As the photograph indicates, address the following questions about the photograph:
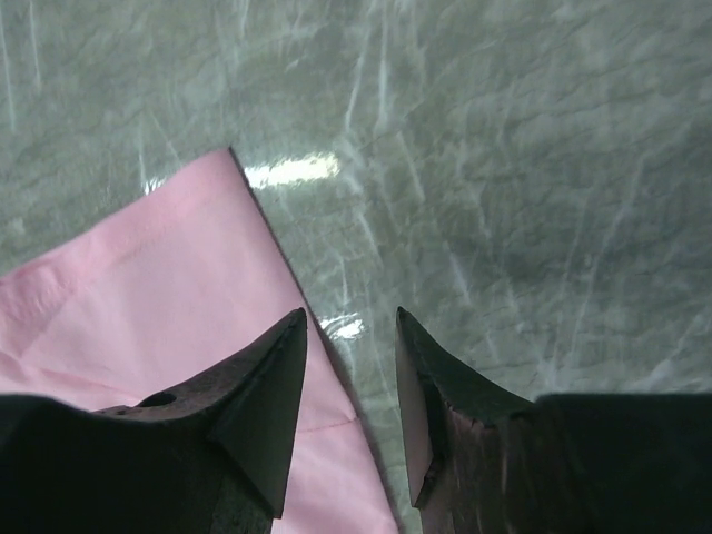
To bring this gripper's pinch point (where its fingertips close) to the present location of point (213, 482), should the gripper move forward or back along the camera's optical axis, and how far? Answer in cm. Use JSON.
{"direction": "back", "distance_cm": 8.7}

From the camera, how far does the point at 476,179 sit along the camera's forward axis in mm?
158

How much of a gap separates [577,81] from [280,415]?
0.14 m

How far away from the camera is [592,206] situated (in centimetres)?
15.1

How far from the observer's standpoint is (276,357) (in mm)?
102

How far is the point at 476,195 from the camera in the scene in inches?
6.29

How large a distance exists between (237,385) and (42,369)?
22.9 centimetres

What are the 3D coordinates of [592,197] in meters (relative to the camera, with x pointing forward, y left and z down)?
(0.150, -0.079, -0.023)

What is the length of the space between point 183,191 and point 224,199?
0.79 inches

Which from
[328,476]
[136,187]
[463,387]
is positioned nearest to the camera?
[463,387]

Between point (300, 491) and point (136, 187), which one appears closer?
point (136, 187)

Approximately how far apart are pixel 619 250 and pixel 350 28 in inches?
4.83

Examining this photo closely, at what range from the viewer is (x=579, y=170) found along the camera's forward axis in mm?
149

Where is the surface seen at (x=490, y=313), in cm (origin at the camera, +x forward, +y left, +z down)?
(17.1, -4.9, 1.9)

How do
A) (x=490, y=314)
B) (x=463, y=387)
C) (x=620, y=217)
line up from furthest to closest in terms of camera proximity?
(x=490, y=314) → (x=620, y=217) → (x=463, y=387)

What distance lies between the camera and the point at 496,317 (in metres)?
0.17

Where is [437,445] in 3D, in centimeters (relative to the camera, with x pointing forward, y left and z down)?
(6.2, -1.0, 2.6)

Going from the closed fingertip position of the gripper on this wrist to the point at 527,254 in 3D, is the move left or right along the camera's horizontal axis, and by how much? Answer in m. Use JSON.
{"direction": "right", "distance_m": 0.066}

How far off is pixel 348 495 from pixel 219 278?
125 millimetres

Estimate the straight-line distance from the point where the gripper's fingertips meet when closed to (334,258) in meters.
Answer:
0.04

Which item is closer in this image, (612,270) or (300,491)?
(612,270)

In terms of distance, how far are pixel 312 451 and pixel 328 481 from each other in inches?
0.73

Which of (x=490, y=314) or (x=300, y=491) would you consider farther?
(x=300, y=491)

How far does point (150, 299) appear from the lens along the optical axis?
0.693ft

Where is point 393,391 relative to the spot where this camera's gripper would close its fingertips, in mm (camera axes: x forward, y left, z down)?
(44, -18, 37)

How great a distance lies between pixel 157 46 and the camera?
6.79 inches

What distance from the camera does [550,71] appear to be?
142 mm
